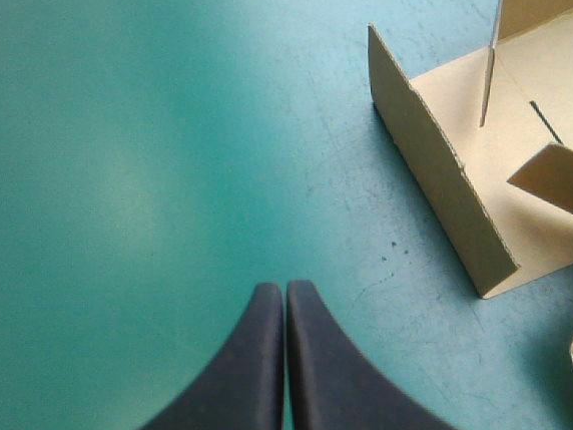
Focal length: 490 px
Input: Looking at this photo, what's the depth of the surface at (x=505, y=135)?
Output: 0.383m
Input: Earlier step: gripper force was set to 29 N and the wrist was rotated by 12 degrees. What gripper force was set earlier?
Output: 29 N
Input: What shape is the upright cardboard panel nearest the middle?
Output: It is a long, narrow, roughly rectangular strip.
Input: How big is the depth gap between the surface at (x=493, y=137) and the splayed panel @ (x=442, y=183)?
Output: 0.056m
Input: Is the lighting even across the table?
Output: No, the table surface is brighter in some areas and darker in others.
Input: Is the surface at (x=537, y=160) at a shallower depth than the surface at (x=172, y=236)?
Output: yes
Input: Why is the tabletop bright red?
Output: The tabletop isn't red; it is a teal green.
